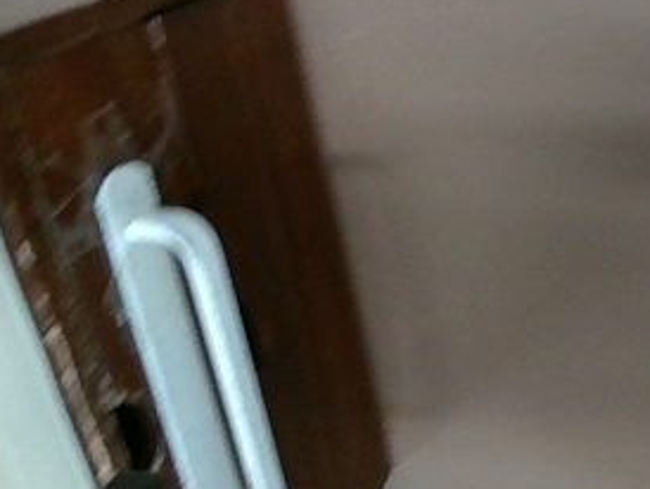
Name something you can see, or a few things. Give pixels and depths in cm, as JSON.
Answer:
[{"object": "long white bar handle", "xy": [193, 378], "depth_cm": 41.9}]

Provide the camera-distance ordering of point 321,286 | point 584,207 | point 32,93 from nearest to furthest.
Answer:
point 32,93, point 584,207, point 321,286

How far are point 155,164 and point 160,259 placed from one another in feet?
0.139

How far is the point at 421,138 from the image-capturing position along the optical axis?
50.6 cm

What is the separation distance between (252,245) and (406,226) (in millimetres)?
106

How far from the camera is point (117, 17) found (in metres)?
0.383

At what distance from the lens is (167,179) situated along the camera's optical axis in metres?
0.417

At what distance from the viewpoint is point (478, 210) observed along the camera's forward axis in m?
0.511

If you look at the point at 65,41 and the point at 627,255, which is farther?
the point at 627,255

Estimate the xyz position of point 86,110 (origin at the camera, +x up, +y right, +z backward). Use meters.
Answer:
(0.053, -0.090, -0.373)

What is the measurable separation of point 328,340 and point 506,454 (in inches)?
5.70

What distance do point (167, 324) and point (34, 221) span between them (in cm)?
7.6

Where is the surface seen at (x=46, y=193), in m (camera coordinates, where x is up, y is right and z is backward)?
(0.020, -0.100, -0.360)

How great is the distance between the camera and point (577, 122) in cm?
45.8

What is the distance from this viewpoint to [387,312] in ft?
1.890

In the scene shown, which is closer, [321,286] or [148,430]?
[148,430]

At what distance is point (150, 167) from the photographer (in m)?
0.407

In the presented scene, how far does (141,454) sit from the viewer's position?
16.28 inches
